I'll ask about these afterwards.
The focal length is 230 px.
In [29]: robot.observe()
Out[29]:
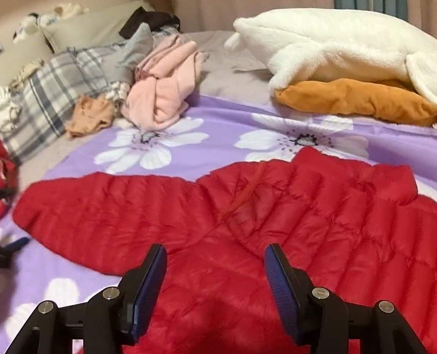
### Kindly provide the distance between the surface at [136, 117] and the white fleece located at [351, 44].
481 mm

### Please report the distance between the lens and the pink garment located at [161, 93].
523 mm

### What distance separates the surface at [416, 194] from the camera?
222 mm

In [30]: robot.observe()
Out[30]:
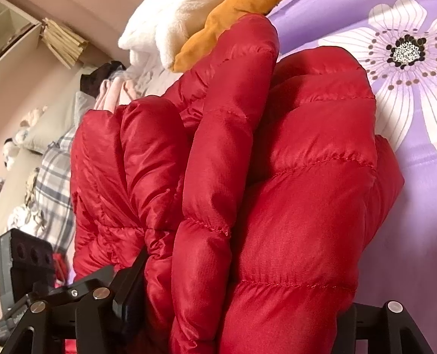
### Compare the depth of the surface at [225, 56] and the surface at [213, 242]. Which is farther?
the surface at [225, 56]

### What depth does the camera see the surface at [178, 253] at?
76 mm

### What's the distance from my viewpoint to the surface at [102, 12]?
1035 mm

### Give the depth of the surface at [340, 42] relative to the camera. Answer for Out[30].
221 mm

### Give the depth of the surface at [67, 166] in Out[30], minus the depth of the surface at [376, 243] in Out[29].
675 mm

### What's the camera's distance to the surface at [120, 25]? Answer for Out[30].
1122 mm

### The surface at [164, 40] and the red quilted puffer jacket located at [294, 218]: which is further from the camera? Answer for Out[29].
the surface at [164, 40]

